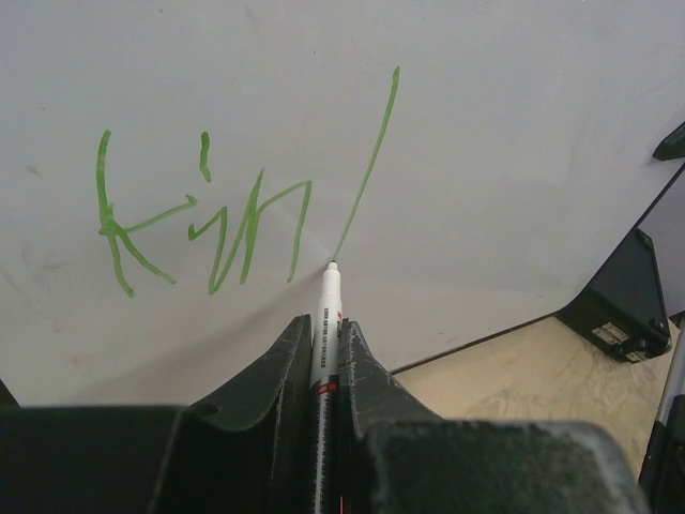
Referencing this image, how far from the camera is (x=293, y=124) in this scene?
13.1 centimetres

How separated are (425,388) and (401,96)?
0.918 ft

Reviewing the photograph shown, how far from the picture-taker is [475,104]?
161 mm

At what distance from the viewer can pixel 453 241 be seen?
0.730 ft

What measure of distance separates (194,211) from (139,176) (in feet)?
0.070

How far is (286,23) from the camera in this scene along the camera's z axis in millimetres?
109

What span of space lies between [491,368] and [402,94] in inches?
13.24

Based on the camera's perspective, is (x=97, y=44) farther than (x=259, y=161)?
No

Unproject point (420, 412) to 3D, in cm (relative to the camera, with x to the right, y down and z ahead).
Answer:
(1.2, 2.6, 7.2)

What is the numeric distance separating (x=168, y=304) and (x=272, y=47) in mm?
101

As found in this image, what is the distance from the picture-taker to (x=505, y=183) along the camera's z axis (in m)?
0.208

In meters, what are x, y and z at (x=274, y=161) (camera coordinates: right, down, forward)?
(-0.025, -0.033, 0.137)

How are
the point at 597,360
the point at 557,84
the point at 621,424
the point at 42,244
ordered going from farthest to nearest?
the point at 597,360 → the point at 621,424 → the point at 557,84 → the point at 42,244

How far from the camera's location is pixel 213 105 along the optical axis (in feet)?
0.380

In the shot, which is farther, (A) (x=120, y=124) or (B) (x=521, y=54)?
(B) (x=521, y=54)

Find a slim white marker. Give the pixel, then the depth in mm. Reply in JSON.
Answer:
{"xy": [328, 298], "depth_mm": 152}

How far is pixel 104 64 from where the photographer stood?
0.099 meters

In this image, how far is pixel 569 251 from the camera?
1.019 ft
